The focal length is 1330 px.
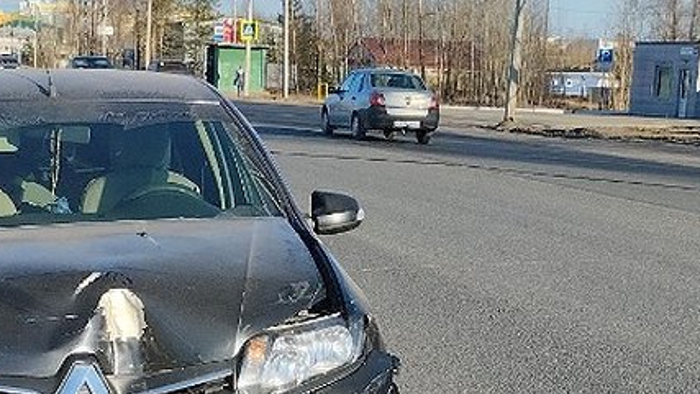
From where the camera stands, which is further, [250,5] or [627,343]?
[250,5]

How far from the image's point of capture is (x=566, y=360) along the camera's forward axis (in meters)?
7.77

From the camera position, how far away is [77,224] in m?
4.63

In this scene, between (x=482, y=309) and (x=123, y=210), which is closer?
(x=123, y=210)

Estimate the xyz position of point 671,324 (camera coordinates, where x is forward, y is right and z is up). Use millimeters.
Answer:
(9005, 2142, -851)

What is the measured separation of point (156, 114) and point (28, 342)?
1.93 meters

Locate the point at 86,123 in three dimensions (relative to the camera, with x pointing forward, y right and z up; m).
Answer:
(5.14, -1.02, 0.28)

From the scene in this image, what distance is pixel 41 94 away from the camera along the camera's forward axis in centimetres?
527

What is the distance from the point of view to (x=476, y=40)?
80.8 m

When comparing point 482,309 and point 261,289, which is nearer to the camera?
point 261,289

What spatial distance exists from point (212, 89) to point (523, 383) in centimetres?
259

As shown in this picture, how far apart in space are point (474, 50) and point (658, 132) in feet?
123

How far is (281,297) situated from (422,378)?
3.57m

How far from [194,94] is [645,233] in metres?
9.55

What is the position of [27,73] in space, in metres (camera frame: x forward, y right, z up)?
(5.75, -1.40, 0.54)

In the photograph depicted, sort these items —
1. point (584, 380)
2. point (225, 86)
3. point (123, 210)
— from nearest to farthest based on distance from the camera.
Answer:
point (123, 210)
point (584, 380)
point (225, 86)

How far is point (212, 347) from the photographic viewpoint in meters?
3.61

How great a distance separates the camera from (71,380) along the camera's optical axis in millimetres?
3451

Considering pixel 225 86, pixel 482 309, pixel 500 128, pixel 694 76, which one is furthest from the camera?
pixel 225 86

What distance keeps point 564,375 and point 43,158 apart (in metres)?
3.49

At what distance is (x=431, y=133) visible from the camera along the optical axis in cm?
3236

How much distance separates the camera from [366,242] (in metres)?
13.2

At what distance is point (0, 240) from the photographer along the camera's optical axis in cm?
429
